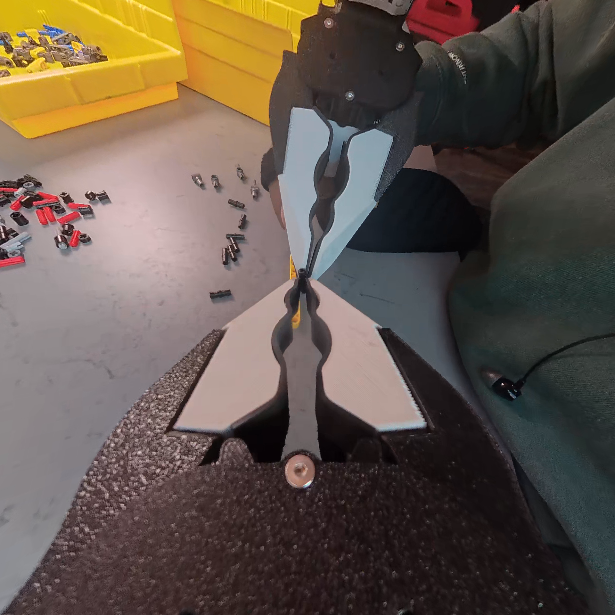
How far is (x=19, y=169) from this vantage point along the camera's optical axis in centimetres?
24.2

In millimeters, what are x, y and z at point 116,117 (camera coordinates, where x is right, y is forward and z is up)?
(-231, 312, 230)

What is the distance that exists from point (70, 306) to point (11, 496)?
110 millimetres

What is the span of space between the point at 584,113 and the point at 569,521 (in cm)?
32.0

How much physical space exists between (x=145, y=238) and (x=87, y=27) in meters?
0.411

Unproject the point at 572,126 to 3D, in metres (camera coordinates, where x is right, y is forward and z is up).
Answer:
(0.250, 0.243, 0.171)

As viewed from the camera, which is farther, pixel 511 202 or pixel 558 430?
pixel 511 202

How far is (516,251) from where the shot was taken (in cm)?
17.7

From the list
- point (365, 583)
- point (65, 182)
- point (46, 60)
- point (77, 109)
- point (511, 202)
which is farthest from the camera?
point (46, 60)

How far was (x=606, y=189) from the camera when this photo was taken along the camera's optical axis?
14.4 centimetres

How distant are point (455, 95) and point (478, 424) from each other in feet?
1.012

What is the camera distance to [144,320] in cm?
18.4

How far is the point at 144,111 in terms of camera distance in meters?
0.330

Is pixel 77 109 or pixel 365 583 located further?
pixel 77 109

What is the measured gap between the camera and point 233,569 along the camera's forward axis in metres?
0.040

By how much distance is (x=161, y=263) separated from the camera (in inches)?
8.31

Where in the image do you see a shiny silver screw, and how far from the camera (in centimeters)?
[299, 471], 5.2 centimeters

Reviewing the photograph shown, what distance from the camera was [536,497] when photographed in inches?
6.20
